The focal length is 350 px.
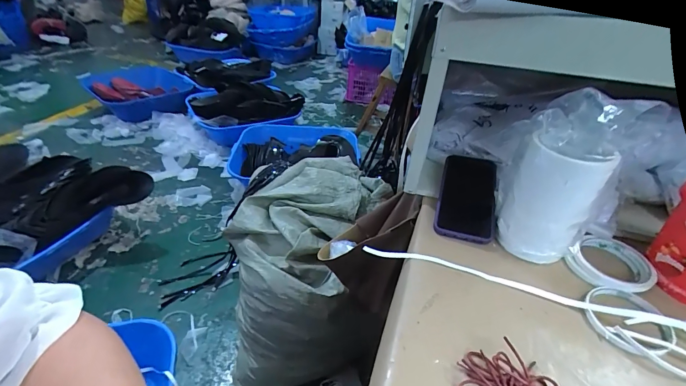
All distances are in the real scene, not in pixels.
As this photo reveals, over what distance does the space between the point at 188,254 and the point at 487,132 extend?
43.19 inches

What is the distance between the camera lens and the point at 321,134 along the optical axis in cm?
163.9

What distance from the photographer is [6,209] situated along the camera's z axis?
101.2 cm

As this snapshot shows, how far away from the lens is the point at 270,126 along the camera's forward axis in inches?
61.97

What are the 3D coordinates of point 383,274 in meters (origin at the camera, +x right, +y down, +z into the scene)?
(0.079, 0.158, 0.679)

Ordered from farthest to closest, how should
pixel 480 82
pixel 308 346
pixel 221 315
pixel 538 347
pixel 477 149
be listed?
pixel 221 315 > pixel 308 346 > pixel 480 82 > pixel 477 149 > pixel 538 347

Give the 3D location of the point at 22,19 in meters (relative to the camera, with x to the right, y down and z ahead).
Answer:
(-1.532, -0.828, 1.675)

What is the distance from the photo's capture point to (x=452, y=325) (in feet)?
1.202

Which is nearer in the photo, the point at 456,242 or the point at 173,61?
the point at 456,242

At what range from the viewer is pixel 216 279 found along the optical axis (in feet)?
3.942

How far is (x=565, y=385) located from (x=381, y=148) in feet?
3.279

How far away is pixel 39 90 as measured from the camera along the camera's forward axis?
1573 millimetres

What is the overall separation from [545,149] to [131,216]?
4.546 feet

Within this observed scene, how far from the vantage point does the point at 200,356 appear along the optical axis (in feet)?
3.304

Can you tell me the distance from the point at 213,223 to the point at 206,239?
7.9cm

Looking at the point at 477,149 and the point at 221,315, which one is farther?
the point at 221,315

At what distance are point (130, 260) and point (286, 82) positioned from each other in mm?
1191

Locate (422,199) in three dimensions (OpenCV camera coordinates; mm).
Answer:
(125, 10, 548)

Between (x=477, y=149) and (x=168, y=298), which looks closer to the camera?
(x=477, y=149)

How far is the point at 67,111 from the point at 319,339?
5.252 feet

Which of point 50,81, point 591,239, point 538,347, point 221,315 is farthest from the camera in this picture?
point 50,81

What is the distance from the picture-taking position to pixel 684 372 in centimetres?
33.5

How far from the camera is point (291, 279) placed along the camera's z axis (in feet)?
2.510
